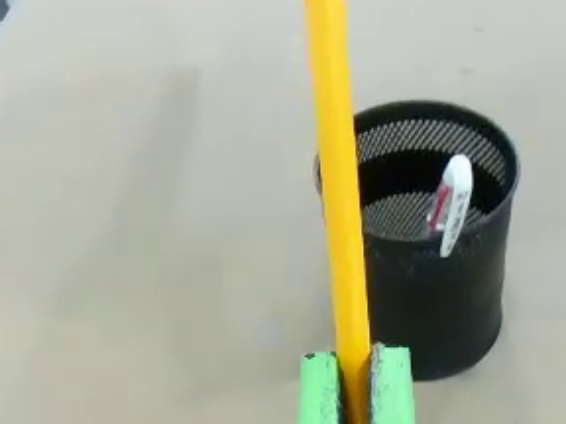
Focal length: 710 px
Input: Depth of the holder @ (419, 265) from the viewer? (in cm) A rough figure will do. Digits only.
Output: 26
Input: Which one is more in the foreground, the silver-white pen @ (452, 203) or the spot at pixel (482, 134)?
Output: silver-white pen @ (452, 203)
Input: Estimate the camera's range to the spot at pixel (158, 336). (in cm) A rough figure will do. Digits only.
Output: 35
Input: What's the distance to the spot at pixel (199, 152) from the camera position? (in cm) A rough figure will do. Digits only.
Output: 45
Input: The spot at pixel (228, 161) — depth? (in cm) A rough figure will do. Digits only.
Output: 44
